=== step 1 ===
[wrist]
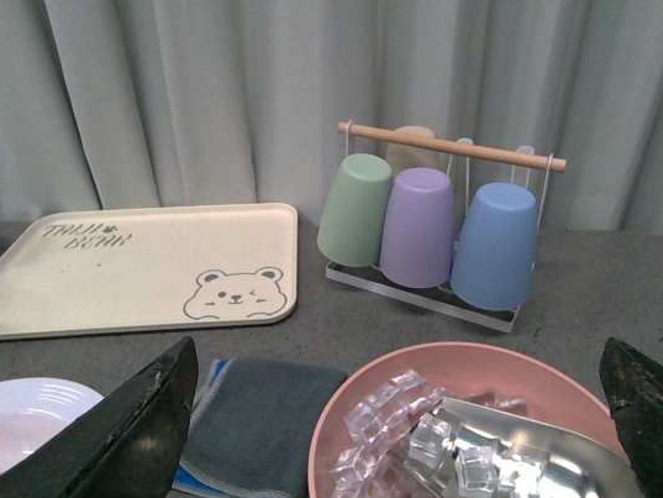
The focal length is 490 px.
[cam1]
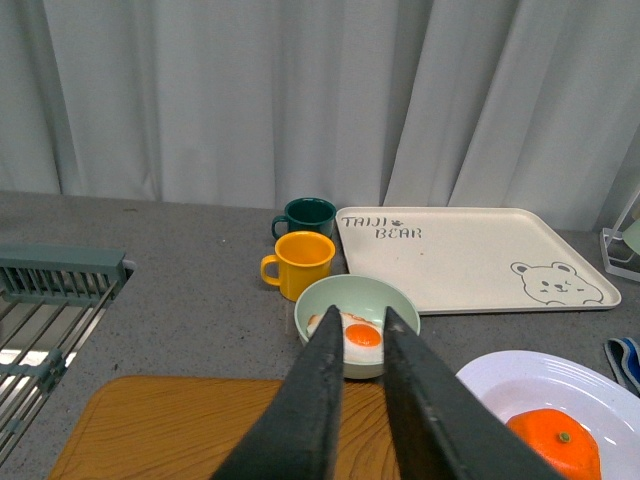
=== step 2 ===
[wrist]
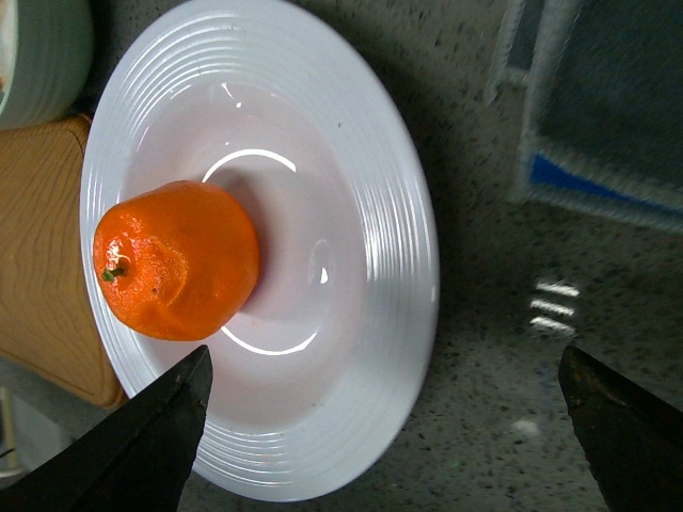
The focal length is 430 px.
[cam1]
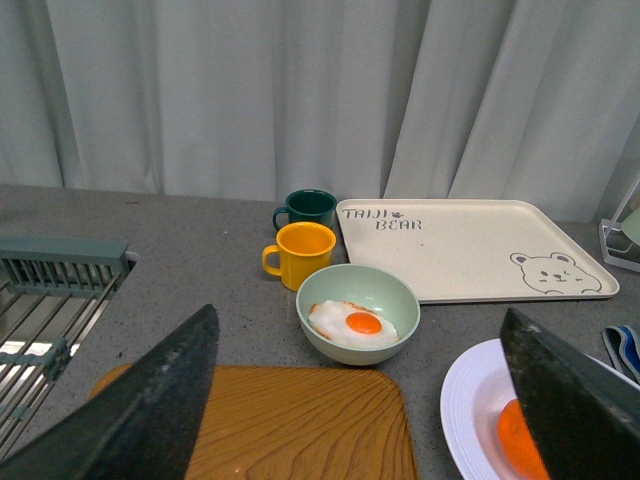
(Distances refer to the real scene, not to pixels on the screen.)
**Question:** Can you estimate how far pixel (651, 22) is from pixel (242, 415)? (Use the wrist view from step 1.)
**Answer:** about 633 mm

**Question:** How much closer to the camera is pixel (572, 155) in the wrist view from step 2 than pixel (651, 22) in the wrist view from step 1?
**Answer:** 442 mm

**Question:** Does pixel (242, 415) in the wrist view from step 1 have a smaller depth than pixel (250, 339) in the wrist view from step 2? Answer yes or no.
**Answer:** no

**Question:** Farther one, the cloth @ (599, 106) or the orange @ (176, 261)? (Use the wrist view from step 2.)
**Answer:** the orange

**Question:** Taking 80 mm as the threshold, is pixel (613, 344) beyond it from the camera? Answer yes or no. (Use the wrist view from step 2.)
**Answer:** yes

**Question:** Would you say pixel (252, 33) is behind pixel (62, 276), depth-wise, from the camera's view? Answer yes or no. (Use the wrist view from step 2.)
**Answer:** no

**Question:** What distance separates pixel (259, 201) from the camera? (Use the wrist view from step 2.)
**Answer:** about 207 mm

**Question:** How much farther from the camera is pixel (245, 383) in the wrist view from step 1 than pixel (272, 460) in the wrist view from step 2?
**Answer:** 265 mm

